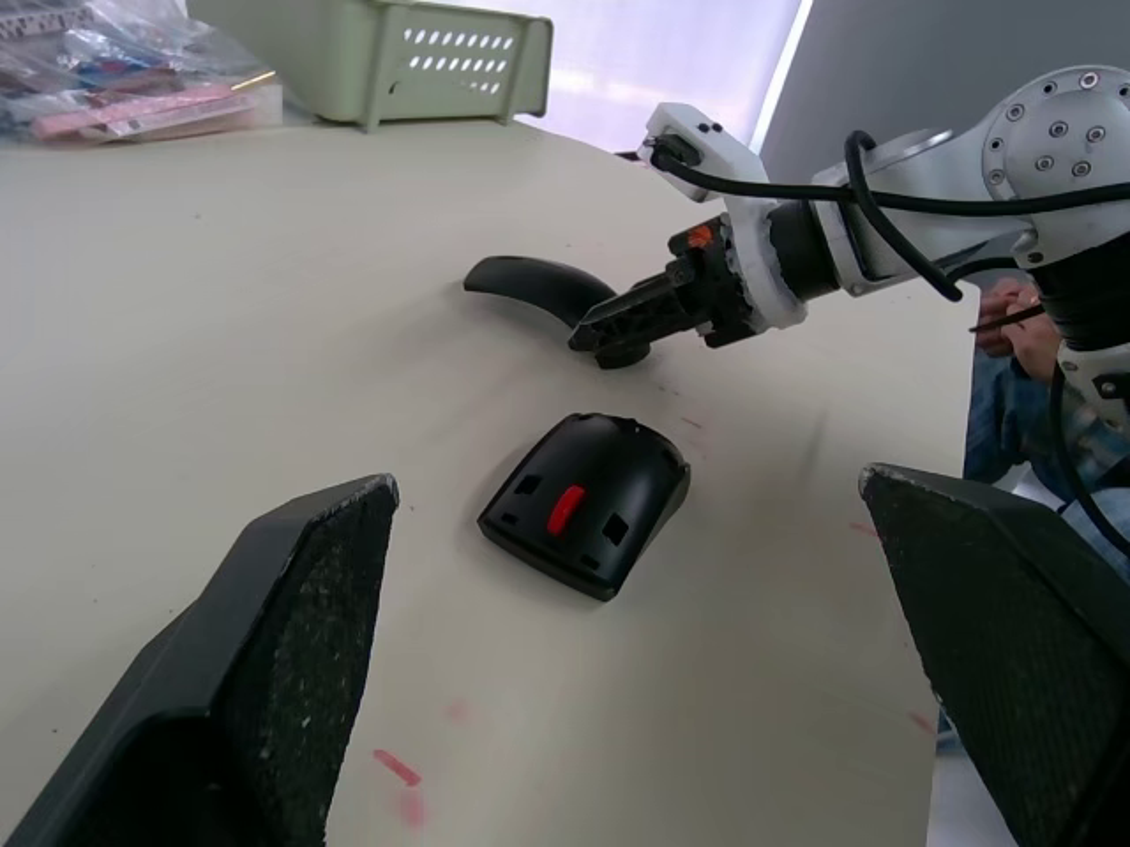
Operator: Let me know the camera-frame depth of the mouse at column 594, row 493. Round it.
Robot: Approx. 25 centimetres.
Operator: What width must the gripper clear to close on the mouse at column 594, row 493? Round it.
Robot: Approx. 6 centimetres.
